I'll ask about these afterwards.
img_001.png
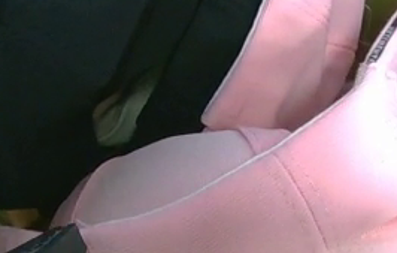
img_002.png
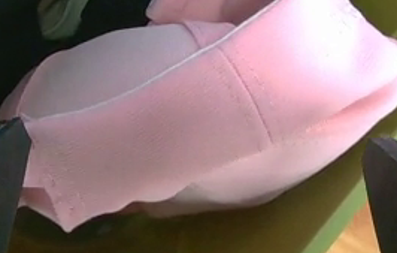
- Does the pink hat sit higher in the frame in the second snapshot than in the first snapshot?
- yes
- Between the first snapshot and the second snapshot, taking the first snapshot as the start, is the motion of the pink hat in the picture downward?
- no
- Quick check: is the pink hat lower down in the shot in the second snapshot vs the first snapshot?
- no
